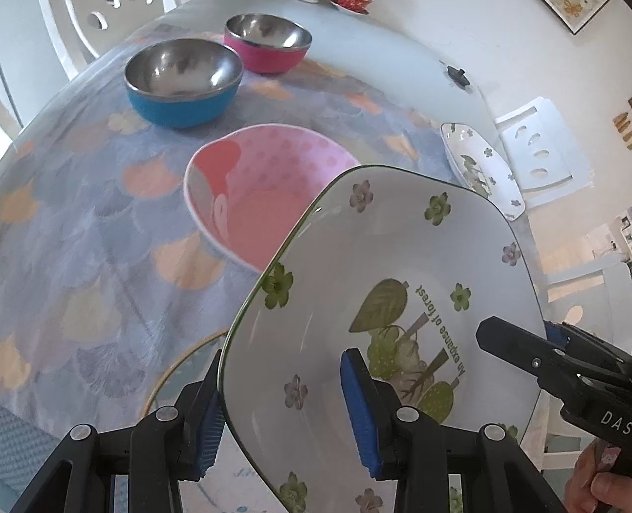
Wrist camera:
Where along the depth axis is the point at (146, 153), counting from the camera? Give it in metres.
~0.238 metres.
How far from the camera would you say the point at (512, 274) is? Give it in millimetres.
~159 millimetres.
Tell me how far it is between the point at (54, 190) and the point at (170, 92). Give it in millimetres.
~144 millimetres.
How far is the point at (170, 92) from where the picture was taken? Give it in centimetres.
~23.9 centimetres.
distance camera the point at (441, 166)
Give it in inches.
~15.6 inches.
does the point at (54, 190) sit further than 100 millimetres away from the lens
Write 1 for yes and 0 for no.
1
